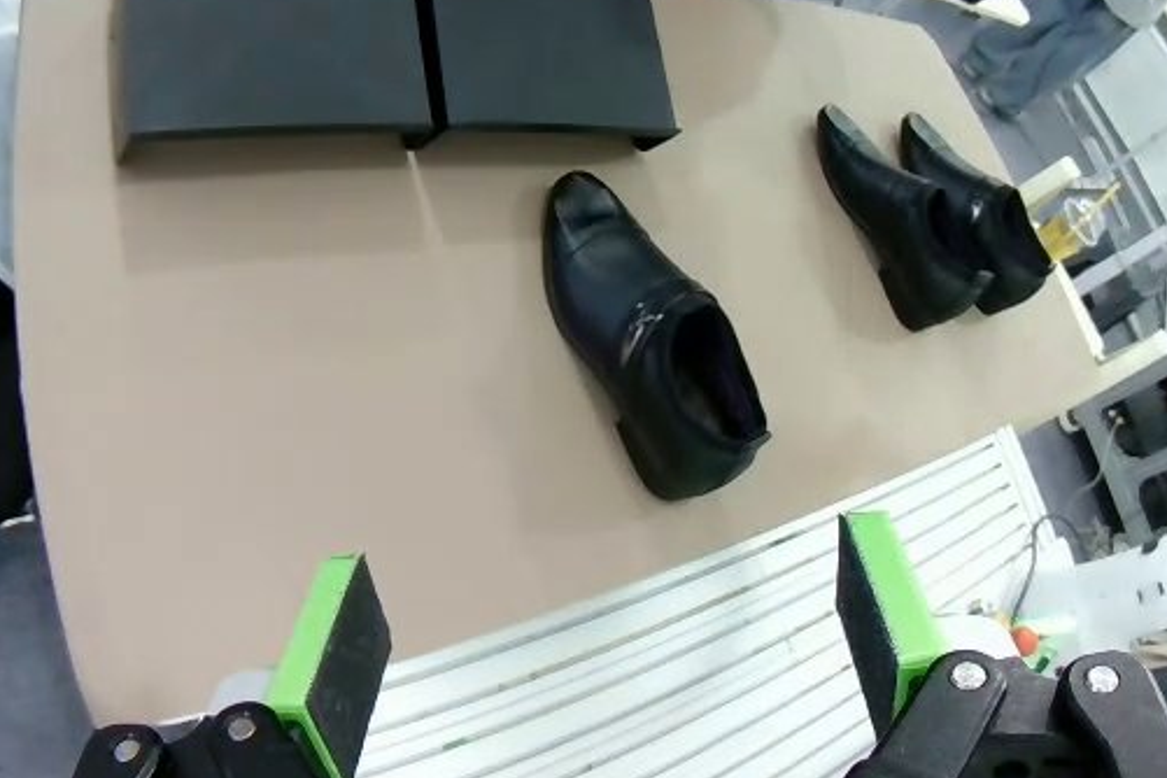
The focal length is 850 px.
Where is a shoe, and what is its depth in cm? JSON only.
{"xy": [651, 334], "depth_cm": 56.9}
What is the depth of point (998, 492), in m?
1.027
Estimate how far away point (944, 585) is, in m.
0.909
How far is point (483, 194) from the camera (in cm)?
65.5
